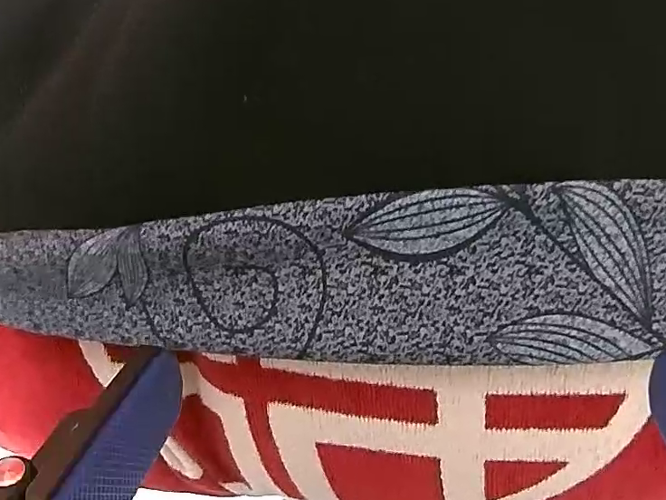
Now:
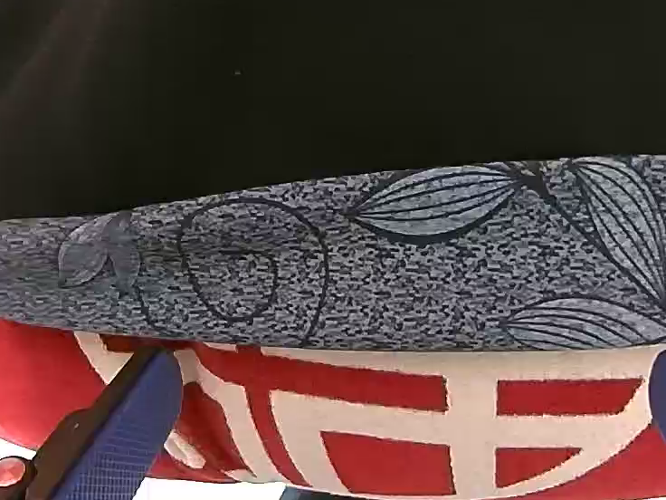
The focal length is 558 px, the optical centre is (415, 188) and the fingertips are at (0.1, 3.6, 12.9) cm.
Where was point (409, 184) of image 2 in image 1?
[403, 206]
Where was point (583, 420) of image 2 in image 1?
[569, 434]
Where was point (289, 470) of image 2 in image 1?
[284, 482]
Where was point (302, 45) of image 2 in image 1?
[308, 75]
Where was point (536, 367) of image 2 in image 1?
[523, 381]
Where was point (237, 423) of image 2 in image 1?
[235, 435]
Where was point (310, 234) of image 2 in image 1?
[310, 251]
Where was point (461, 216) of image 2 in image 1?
[451, 236]
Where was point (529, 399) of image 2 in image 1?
[517, 412]
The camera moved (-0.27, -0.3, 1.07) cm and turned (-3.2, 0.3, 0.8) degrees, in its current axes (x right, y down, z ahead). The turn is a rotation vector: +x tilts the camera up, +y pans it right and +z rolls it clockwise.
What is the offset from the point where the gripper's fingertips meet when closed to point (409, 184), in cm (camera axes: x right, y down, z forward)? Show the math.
In image 1: (403, 206)
Lens distortion: small
Without the rotation = (403, 206) rotated by (3.2, -0.3, -0.8) degrees = (400, 175)
Disparity in x = 400 − 409 = -9 px, too small to triangulate
Depth ≈ 15.7 cm
Right of the camera = (x − centre x) × depth / focal length = (409 − 415) × 15.7 / 558 = -0.2 cm
Down from the camera = (y − centre y) × depth / focal length = (184 − 188) × 15.7 / 558 = -0.1 cm
From the fingertips = (right, down, depth) − fingertips = (-0.2, -0.1, 15.7) − (0.1, 3.6, 12.9) = (-0.3, -3.7, 2.8) cm
Between the fingers? no
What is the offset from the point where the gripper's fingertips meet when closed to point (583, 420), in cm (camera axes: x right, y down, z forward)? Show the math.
In image 1: (569, 434)
Lens distortion: too large to triangulate
Depth ≈ 17.2 cm
Right of the camera ≈ 5.7 cm
Down from the camera ≈ 7.9 cm
From the fingertips = (right, down, depth) − fingertips = (5.7, 7.9, 17.2) − (0.1, 3.6, 12.9) = (5.6, 4.3, 4.3) cm
Between the fingers? no
